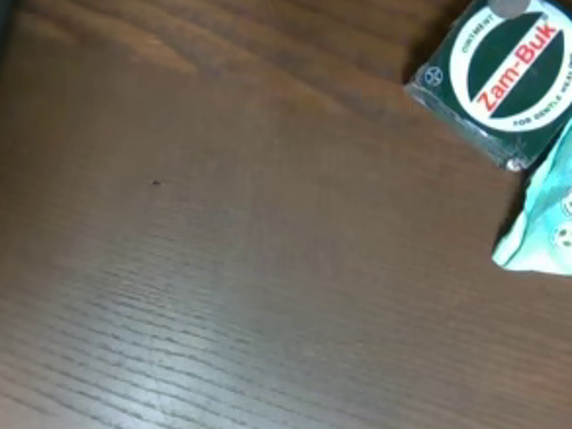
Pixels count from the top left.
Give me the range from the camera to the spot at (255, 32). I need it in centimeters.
29.9 cm
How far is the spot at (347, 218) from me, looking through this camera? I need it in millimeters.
303 mm
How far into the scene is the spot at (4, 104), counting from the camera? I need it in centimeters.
29.9 cm
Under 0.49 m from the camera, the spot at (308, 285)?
yep
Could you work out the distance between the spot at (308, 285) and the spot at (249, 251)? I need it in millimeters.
32 mm
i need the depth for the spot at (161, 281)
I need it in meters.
0.303 m
